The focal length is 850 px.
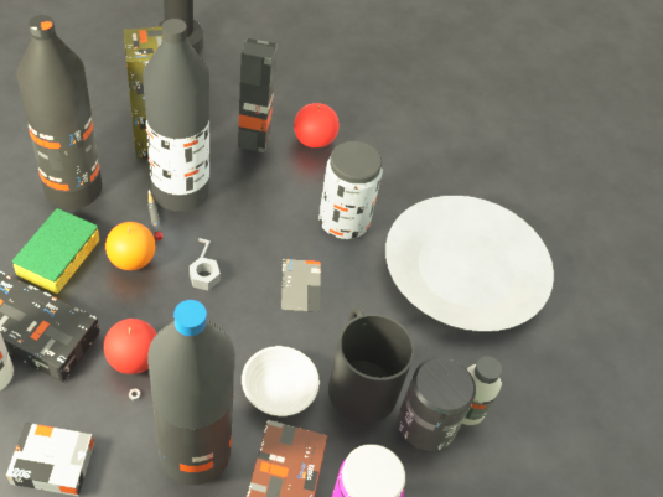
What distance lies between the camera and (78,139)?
1.132 metres

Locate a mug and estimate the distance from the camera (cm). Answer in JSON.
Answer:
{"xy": [373, 357], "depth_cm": 112.1}

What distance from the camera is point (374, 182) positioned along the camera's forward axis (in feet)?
3.842

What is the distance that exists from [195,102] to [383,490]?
21.11 inches

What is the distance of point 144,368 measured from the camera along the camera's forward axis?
3.472 ft

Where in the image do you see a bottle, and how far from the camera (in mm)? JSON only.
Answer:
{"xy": [177, 120], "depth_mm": 1103}

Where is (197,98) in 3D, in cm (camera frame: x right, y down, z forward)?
(-17.4, -19.6, 108.9)

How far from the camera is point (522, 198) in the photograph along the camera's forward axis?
1.344 m

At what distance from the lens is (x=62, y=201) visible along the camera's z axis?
1.218 metres

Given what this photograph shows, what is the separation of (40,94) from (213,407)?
0.477 m

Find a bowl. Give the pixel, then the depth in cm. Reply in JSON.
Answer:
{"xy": [280, 381], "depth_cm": 109.9}

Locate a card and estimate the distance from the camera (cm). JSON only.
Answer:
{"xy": [300, 285], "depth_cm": 119.7}

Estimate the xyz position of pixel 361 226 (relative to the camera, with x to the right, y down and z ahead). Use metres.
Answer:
(0.043, -0.032, 1.235)

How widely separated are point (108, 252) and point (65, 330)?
0.133 metres

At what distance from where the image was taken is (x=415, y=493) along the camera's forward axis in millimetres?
1036

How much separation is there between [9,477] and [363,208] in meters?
0.581

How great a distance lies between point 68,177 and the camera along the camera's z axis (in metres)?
1.178

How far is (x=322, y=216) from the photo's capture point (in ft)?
4.079
